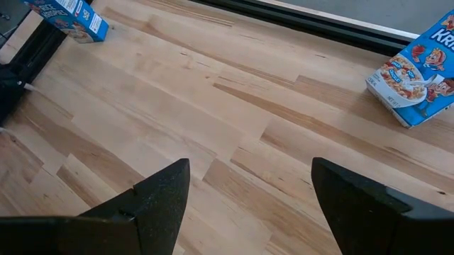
Prompt: left or right for the blue cereal carton near column 410, row 83
[1] right
[2] left
Response: [1] right

Prompt: How far do you have to raise or lower the gripper, in its own frame, to point straight at the blue cereal carton near column 410, row 83 in millimeters?
Response: 14 millimeters up

Prompt: would 60 millimeters of forward travel leave the gripper short of the blue cereal carton near column 410, row 83
[1] Yes
[2] No
Response: [1] Yes

